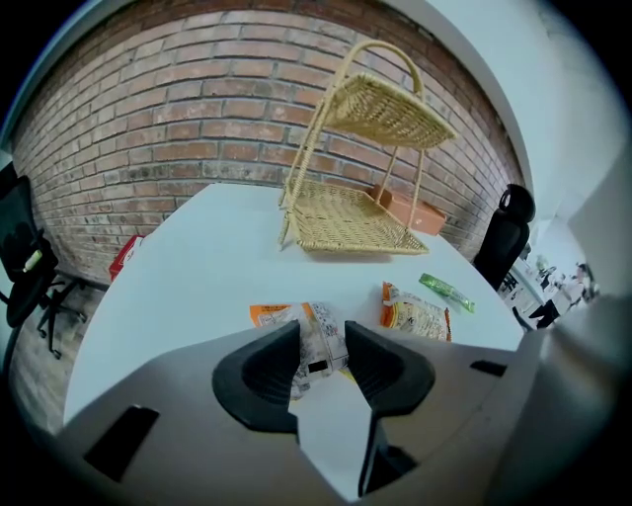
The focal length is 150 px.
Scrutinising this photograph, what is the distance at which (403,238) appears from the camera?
0.258 m

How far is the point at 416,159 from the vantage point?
1.453 feet

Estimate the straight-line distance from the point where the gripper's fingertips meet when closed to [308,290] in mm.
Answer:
65

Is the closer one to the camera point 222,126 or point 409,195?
point 222,126

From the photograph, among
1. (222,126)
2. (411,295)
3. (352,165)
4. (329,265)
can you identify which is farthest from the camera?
(352,165)

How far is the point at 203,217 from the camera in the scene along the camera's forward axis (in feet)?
0.761

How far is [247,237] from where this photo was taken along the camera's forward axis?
22.0 centimetres

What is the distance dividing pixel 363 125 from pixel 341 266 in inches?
7.53

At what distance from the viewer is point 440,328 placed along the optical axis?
12.5 centimetres

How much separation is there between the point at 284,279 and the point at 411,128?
23.9 cm

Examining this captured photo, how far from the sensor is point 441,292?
0.687ft

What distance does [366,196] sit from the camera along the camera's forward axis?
1.230 ft

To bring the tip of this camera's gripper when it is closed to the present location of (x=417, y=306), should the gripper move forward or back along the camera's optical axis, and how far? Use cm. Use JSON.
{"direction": "forward", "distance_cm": 2.5}

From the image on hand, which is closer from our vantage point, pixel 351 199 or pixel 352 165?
pixel 351 199

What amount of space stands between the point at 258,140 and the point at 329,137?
201 millimetres

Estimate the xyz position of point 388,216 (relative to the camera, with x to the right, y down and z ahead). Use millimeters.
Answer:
(152, -77, 301)

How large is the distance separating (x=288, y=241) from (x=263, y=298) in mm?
109

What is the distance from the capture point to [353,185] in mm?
479

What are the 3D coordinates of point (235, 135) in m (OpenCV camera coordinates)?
(-0.227, -0.319, 0.314)

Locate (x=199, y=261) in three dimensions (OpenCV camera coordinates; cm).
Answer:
(-15.1, 1.2, 16.0)

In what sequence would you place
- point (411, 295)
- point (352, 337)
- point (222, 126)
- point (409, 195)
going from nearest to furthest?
point (352, 337)
point (411, 295)
point (222, 126)
point (409, 195)

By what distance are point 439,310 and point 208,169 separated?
605 millimetres

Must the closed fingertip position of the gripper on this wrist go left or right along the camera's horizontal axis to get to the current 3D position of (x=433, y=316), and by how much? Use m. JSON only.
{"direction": "right", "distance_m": 0.116}

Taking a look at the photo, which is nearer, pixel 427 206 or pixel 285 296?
pixel 285 296

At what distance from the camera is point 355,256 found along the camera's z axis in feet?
0.804

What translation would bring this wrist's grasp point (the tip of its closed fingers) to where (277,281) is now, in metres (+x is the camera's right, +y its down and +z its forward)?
(-0.056, -0.019, 0.061)

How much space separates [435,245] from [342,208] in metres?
0.318
